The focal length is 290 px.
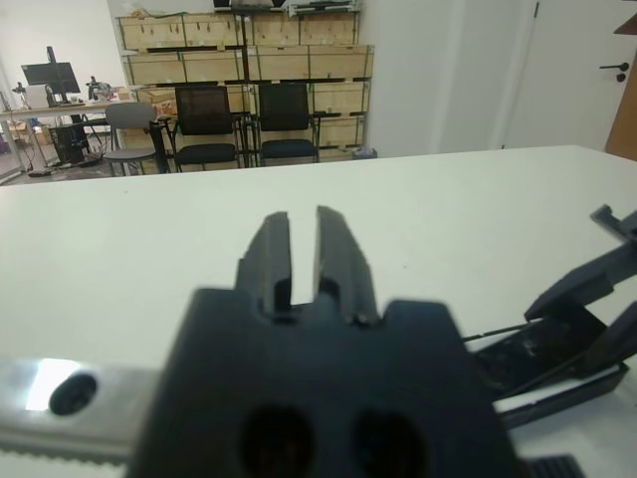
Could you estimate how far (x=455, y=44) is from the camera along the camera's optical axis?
7.481ft

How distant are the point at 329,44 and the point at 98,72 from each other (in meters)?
2.307

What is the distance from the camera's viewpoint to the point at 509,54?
7.468 feet

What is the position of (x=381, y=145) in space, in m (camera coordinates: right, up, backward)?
(0.724, 0.848, -2.635)

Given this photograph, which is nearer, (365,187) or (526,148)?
(365,187)

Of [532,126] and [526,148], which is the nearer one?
[526,148]

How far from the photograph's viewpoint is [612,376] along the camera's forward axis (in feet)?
0.526

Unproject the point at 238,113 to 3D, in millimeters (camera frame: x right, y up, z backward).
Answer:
(-520, 1059, -2441)

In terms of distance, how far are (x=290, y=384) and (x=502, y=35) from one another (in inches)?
122.95

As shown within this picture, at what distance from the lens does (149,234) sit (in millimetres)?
377

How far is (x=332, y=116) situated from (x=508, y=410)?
2601 mm

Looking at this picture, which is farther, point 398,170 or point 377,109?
point 377,109

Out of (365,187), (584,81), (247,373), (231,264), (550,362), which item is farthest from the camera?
(584,81)

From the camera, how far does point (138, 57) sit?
231.6 centimetres

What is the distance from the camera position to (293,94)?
2226mm

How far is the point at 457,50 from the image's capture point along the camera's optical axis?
90.40 inches

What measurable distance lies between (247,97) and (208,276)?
8.237ft

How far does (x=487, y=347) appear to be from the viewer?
0.181m

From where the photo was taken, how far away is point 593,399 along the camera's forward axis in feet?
0.544

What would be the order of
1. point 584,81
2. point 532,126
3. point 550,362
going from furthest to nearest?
point 532,126, point 584,81, point 550,362

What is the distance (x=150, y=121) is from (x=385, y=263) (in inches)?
89.18

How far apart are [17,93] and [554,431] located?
13.275ft

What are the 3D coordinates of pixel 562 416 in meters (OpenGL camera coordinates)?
(0.146, -0.099, -0.159)
